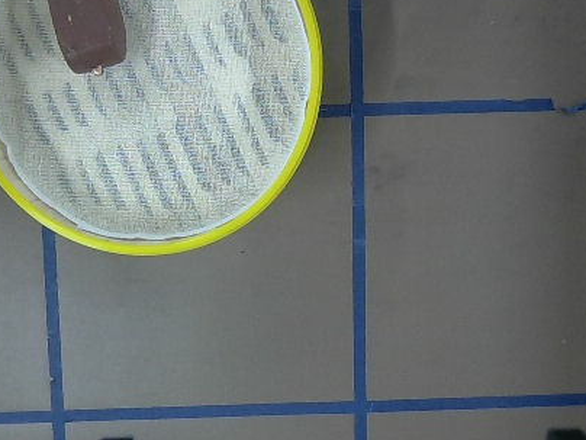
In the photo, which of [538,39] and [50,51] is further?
[538,39]

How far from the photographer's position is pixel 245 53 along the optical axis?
430 mm

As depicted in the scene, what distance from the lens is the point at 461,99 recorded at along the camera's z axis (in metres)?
0.52

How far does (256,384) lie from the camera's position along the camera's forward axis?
549 millimetres

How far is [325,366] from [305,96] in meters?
0.23

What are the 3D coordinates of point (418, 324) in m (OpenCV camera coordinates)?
(0.100, 0.084, 0.545)

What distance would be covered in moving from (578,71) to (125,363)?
0.42m

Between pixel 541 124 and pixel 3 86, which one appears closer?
pixel 3 86

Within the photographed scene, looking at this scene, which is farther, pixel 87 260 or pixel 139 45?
pixel 87 260

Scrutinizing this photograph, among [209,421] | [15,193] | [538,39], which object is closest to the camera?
[15,193]

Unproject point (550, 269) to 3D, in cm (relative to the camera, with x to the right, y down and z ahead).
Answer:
(20.5, 3.9, 54.1)

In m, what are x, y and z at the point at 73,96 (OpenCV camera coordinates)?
(-0.142, -0.080, 0.432)

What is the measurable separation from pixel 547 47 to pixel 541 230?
142 mm

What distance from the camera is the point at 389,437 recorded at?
21.91 inches

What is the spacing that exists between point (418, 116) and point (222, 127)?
0.552 feet

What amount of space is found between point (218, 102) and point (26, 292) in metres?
0.23

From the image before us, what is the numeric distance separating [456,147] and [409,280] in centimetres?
11.1

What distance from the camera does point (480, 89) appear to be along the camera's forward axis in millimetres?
521

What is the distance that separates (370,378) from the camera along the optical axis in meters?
0.55

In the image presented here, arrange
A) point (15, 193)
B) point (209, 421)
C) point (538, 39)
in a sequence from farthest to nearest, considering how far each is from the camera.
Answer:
1. point (209, 421)
2. point (538, 39)
3. point (15, 193)

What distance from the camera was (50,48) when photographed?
16.82 inches

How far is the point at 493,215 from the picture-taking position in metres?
0.53

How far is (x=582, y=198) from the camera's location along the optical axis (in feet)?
1.75
